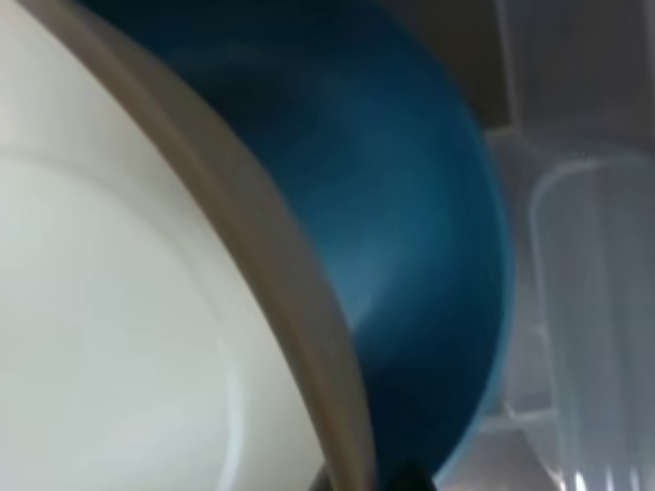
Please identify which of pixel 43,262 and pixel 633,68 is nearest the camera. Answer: pixel 43,262
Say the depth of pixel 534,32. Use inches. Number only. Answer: 9.6
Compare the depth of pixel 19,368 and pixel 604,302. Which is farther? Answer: pixel 604,302
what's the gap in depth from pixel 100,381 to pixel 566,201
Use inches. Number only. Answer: 4.6
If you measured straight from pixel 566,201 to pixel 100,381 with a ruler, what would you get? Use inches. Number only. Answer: 6.9
